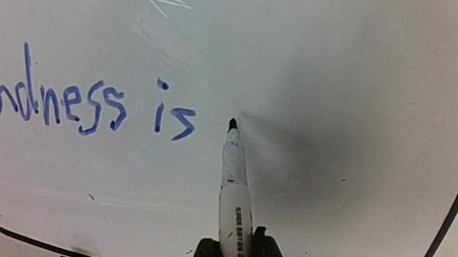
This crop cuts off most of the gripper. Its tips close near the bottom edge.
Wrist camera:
The end effector points straight at the marker after shifting 0.002 metres to the left and 0.011 metres up.
The gap between the jaw tips and the whiteboard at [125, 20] is about 0.094 metres.
